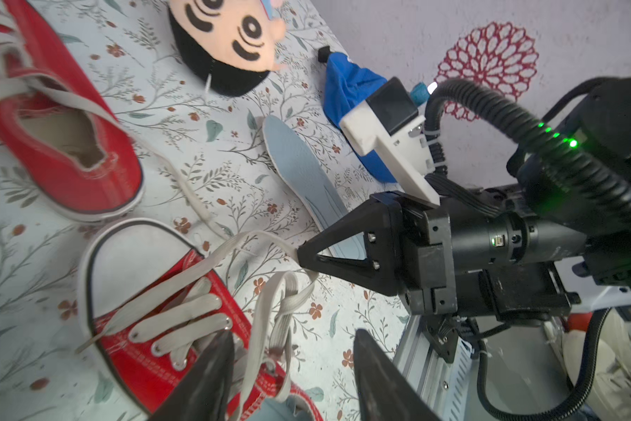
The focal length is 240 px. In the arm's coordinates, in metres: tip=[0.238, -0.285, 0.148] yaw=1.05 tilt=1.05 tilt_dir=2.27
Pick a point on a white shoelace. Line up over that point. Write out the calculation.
White shoelace: pixel (232, 244)
Spot straight below the gripper: (217, 341)
Gap right in the picture ~ -0.003 m
Gap up in the picture ~ 0.074 m
Picture right, in the arm's axes = (cos(yaw), sin(yaw)) = (cos(1.05), sin(1.05)) = (0.498, 0.867)
Picture up, in the arm's axes = (-sin(yaw), cos(yaw)) = (-0.867, 0.498)
Move = gap right * picture right + gap up * picture up = -0.003 * (0.498, 0.867) + 0.074 * (-0.867, 0.498) = (-0.066, 0.034) m
New position = tip + move = (0.238, -0.285) + (-0.066, 0.034) = (0.172, -0.251) m
Distance to move = sqrt((-0.066)**2 + 0.034**2) = 0.074 m
Lined up before moving (within 0.02 m)? 0.074 >= 0.02, so no
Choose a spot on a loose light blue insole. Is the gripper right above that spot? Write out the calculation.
Loose light blue insole: pixel (303, 171)
Spot straight below the gripper: (217, 341)
Gap right in the picture ~ 0.085 m
Gap up in the picture ~ 0.194 m
Picture right, in the arm's axes = (cos(yaw), sin(yaw)) = (cos(1.05), sin(1.05)) = (0.498, 0.867)
Picture up, in the arm's axes = (-sin(yaw), cos(yaw)) = (-0.867, 0.498)
Move = gap right * picture right + gap up * picture up = 0.085 * (0.498, 0.867) + 0.194 * (-0.867, 0.498) = (-0.126, 0.170) m
New position = tip + move = (0.238, -0.285) + (-0.126, 0.170) = (0.112, -0.115) m
Distance to move = sqrt((-0.126)**2 + 0.170**2) = 0.212 m
Lined up (within 0.02 m)? 0.212 >= 0.02, so no
